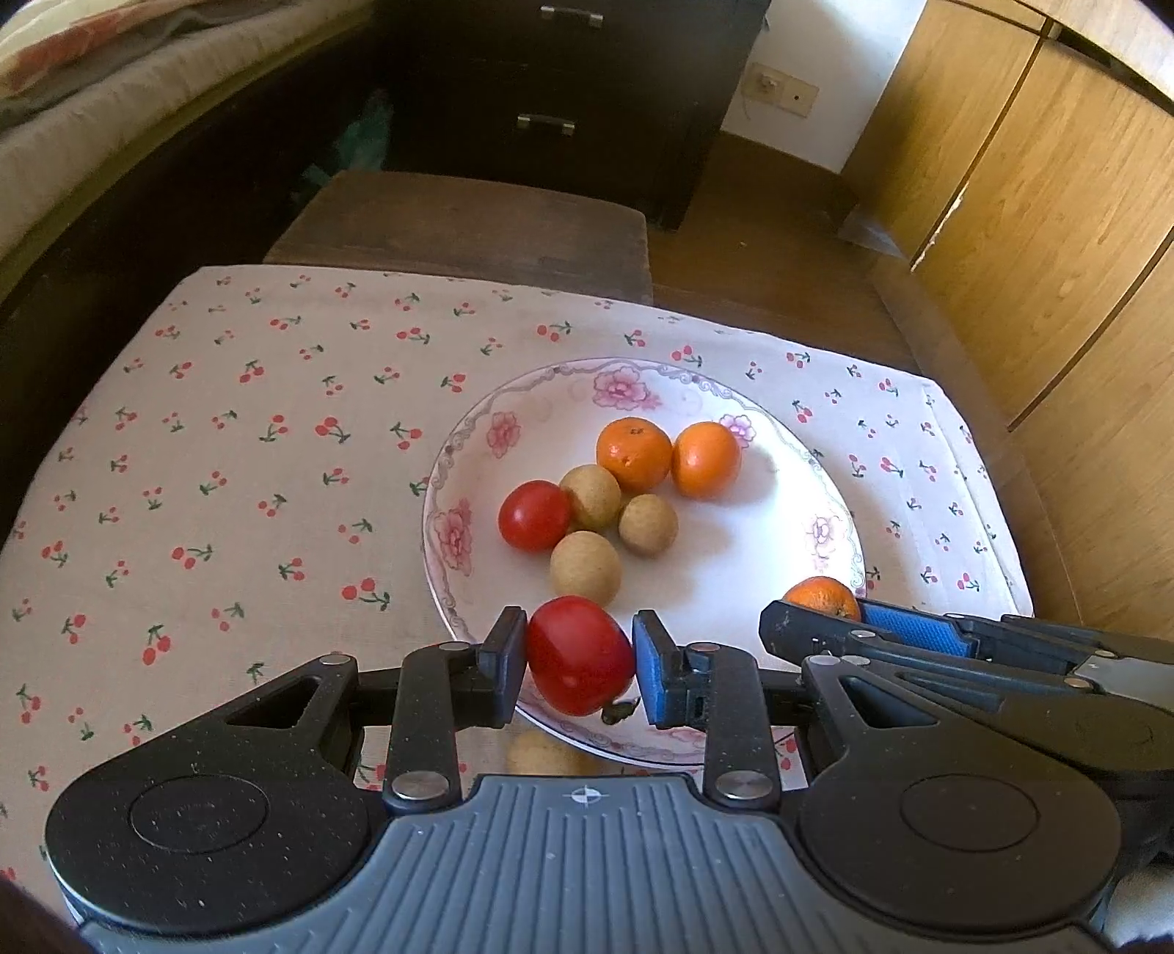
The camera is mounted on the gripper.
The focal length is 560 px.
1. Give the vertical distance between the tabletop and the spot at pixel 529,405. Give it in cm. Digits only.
2.1
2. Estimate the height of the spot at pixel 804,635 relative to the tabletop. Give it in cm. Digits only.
6.0
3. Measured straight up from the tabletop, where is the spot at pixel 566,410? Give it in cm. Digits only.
1.5
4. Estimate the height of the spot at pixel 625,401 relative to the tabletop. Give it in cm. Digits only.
1.5
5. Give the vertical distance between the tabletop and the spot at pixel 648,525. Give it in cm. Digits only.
2.1
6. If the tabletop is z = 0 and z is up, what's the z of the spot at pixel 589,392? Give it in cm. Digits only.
1.9
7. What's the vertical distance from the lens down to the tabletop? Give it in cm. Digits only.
19.8
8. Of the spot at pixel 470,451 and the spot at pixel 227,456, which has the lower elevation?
spot at pixel 227,456
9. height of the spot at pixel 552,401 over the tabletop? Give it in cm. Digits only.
2.0
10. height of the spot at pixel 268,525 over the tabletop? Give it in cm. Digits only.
0.0
